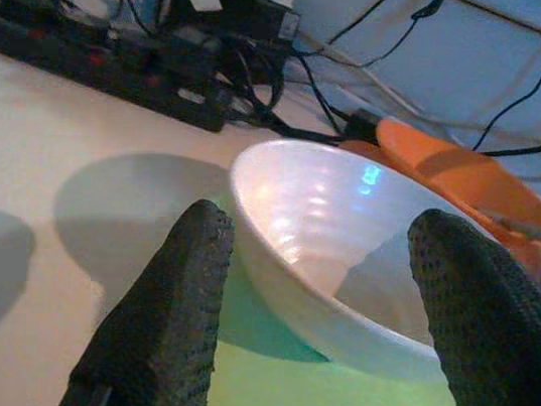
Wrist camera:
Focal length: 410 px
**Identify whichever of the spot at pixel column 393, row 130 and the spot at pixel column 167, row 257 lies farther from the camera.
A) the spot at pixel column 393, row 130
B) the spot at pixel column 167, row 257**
A

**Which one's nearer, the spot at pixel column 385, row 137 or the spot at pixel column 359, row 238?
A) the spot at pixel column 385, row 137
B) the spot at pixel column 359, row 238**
B

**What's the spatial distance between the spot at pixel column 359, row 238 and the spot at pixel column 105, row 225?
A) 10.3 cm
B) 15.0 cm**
B

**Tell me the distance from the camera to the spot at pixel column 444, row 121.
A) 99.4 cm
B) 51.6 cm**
B

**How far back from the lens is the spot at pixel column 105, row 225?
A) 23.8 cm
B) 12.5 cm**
A

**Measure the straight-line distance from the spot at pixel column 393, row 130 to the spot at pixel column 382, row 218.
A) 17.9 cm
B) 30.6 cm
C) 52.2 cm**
A

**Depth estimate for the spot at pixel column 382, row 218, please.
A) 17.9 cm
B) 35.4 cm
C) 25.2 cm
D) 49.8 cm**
C

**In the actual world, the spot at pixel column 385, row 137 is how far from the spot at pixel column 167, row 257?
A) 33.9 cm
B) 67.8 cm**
A

